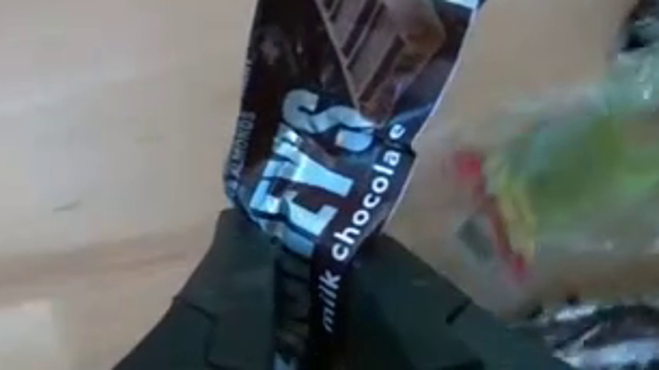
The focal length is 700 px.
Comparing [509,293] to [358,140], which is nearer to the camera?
[358,140]

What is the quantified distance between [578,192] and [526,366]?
86 millimetres

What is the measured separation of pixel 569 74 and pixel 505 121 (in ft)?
0.049

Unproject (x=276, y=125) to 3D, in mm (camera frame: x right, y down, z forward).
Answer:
(-7, -8, 95)

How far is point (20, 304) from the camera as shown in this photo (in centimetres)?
16.8

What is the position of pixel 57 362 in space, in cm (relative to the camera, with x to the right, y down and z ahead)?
(-6.8, 4.4, 17.1)

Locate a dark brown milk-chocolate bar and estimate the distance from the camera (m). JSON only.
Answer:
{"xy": [337, 147], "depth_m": 0.092}

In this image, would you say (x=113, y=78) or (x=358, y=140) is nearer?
(x=358, y=140)

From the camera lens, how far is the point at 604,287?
0.149 meters

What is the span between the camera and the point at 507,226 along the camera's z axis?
0.148 meters

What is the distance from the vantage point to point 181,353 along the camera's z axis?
0.065 metres

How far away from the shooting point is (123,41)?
0.146 meters

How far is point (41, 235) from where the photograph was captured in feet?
0.531

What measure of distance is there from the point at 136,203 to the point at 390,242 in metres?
0.079

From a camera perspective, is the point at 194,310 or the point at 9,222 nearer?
the point at 194,310

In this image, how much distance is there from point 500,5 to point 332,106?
60 mm

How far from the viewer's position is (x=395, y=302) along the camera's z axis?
0.078 m

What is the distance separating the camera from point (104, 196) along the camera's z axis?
15.7 centimetres
